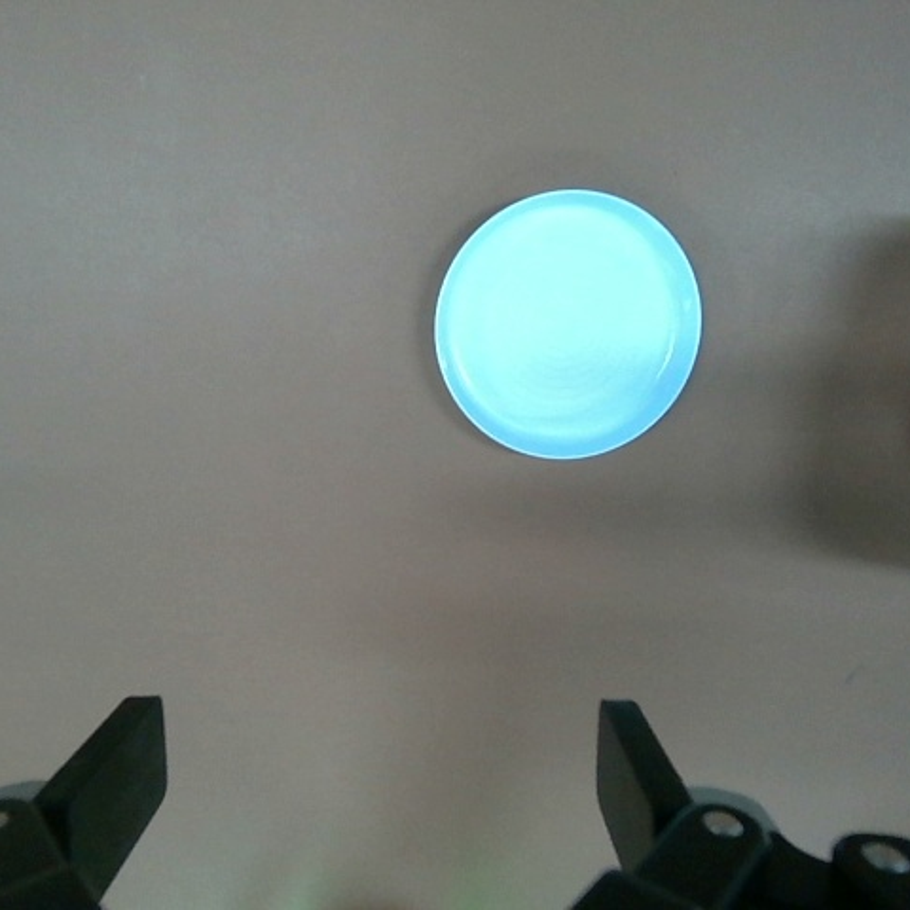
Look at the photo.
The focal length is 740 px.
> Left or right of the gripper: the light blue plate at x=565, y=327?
Right.
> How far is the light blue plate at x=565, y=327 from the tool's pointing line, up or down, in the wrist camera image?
5.0 inches up.
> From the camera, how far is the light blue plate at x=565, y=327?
20.8 inches.
